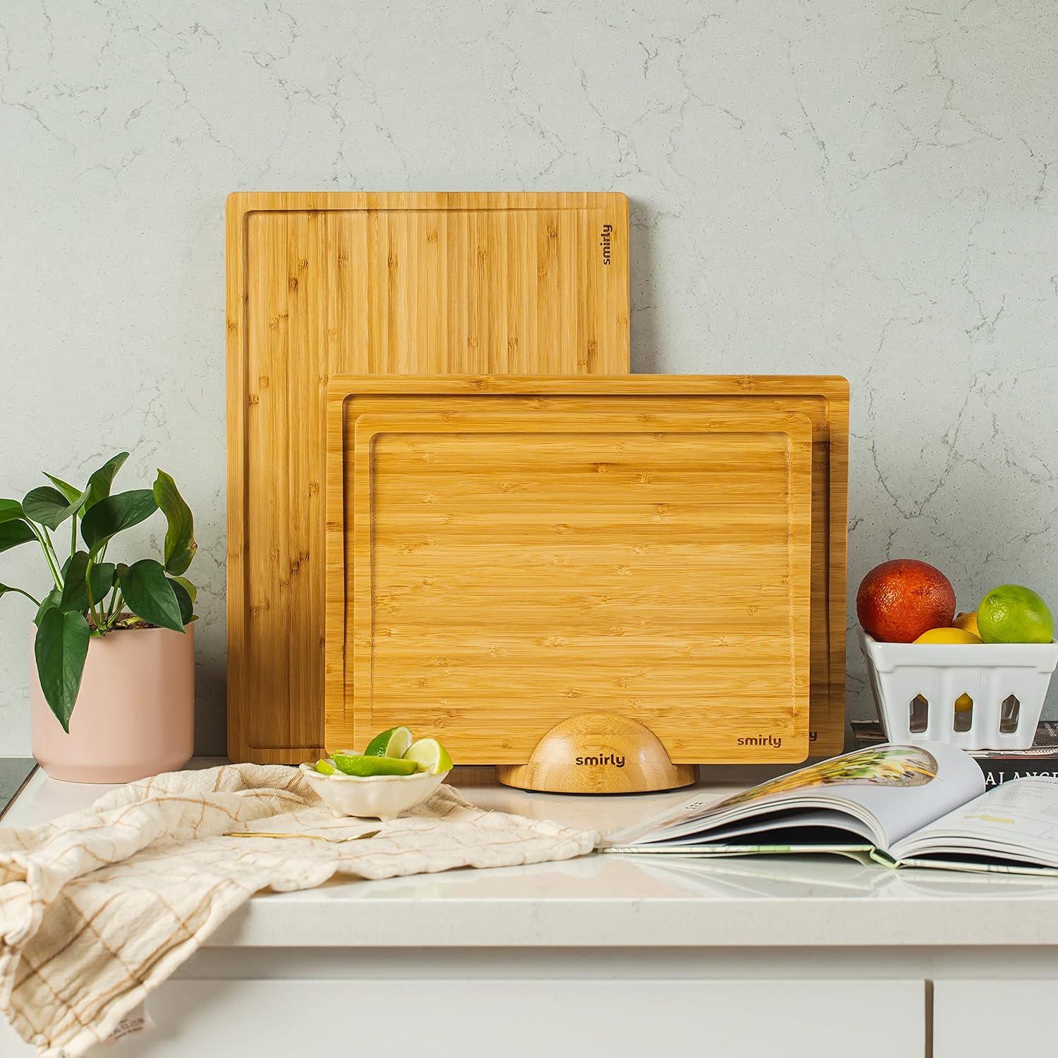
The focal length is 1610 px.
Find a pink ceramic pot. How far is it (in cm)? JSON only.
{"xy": [120, 709], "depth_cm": 123.6}
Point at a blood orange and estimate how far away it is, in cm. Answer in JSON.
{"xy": [905, 600], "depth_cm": 124.2}
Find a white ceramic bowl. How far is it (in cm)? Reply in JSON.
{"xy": [372, 793], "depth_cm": 109.7}
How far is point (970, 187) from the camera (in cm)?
139.0
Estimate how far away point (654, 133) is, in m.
1.382
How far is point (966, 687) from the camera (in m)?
1.201
